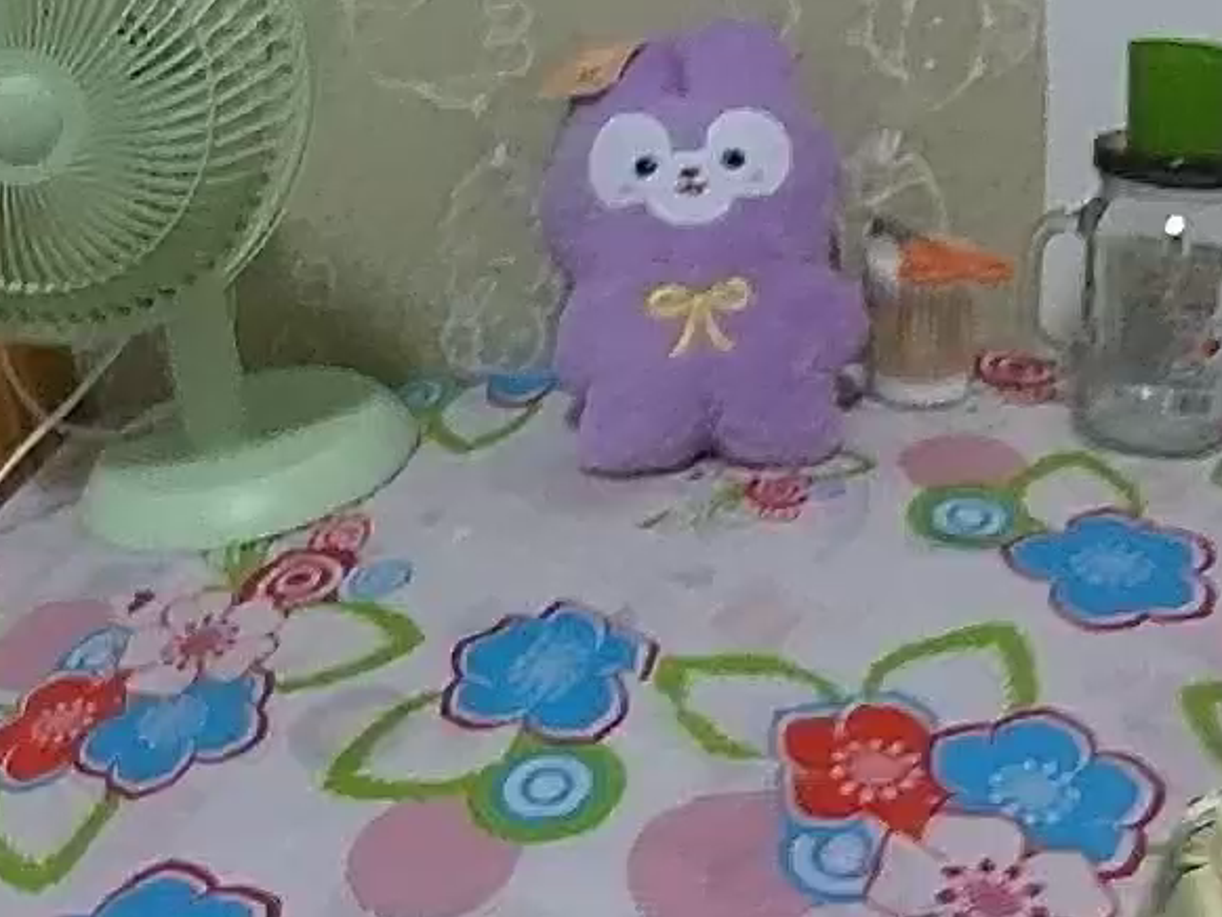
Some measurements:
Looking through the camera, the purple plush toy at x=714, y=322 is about 0.546 m away.
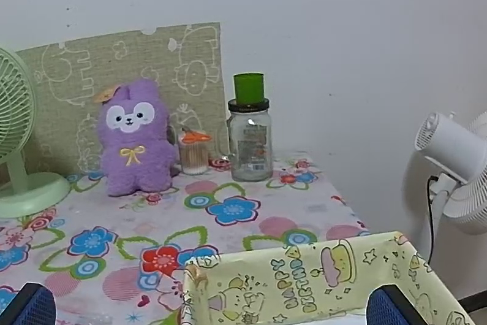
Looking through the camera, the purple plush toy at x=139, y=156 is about 0.649 m away.
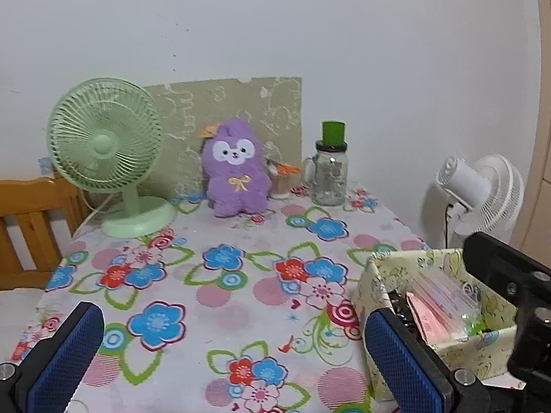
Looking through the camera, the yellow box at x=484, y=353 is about 0.223 m away.
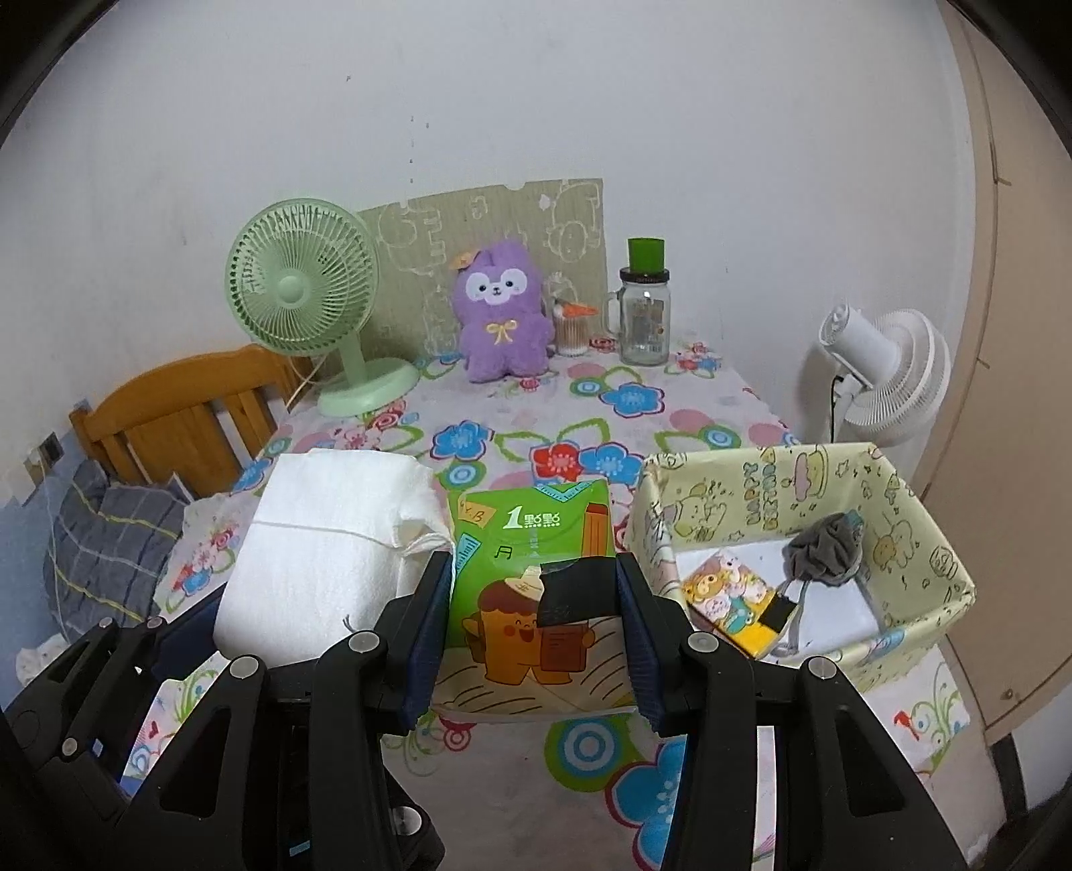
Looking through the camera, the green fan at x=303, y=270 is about 0.395 m away.
